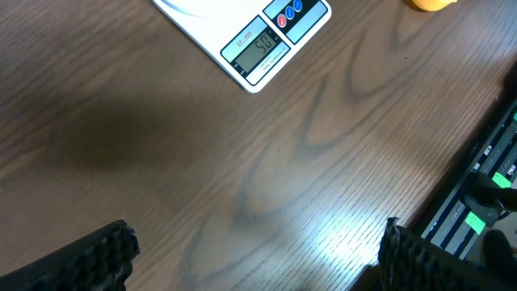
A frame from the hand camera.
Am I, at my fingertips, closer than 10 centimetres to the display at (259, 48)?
No.
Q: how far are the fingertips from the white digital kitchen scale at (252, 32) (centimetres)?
26.8
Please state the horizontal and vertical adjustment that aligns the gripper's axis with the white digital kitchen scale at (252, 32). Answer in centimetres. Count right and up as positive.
[-0.9, 5.6]
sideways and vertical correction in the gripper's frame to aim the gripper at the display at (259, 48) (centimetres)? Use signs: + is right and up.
[-0.1, 3.9]
